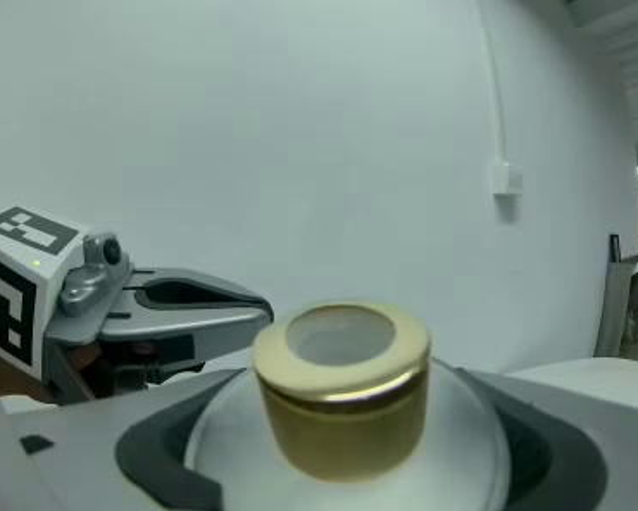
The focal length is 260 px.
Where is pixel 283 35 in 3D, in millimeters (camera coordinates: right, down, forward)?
(-77, -423, 411)

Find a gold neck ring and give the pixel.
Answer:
[344,391]

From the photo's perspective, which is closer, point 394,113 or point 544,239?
point 394,113

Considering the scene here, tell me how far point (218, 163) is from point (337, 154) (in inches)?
8.39

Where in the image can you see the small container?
[342,470]

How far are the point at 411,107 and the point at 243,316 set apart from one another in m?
0.55

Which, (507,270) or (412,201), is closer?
(412,201)

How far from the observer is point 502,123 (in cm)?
57.6

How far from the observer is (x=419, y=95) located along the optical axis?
0.50 meters

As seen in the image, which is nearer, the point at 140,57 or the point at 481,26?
the point at 140,57

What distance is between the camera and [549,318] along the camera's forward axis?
2.385 ft

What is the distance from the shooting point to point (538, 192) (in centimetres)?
64.3

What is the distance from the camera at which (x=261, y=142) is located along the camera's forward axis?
0.43 meters

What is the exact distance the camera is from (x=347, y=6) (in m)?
0.43

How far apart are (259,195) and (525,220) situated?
0.73 metres

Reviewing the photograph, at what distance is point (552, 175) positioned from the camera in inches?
26.07

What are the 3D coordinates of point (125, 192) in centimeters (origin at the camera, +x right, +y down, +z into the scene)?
(-32.2, -10.0, 37.7)

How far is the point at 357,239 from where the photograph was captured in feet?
1.62

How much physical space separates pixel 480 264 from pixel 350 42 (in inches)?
23.90
